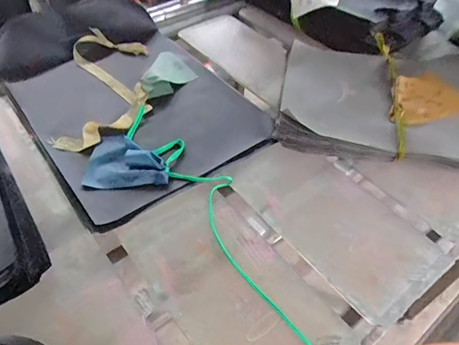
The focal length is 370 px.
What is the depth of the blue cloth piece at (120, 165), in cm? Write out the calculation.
Edges: (81, 181), (169, 176)
Real size ~ 16.9 cm
Apparent size = sqrt((169 - 81)**2 + (181 - 176)**2) = 88 px
Depth = focal length * real size / apparent size = 370 * 16.9 / 88 = 71.1 cm
